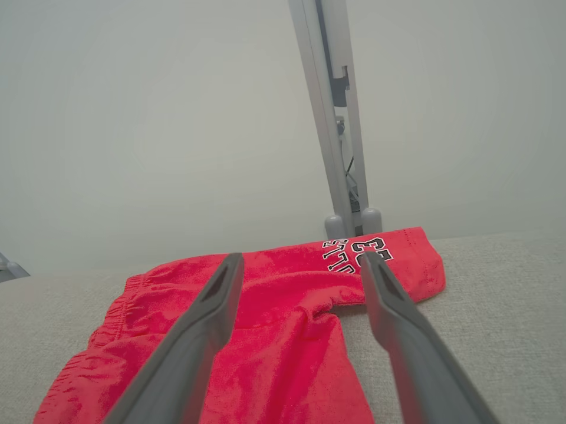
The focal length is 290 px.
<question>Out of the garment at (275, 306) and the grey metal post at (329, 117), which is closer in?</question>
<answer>Closer: the garment</answer>
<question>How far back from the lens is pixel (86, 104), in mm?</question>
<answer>It's about 570 mm away.</answer>
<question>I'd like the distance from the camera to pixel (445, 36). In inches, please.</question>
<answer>It's 16.0 in away.</answer>
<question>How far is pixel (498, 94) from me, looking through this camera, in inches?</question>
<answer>Somewhere near 16.6 in.</answer>
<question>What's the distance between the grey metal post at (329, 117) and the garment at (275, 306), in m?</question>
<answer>They're about 0.364 m apart.</answer>
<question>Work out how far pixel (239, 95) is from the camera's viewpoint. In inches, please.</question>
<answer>20.1 in from the camera.</answer>
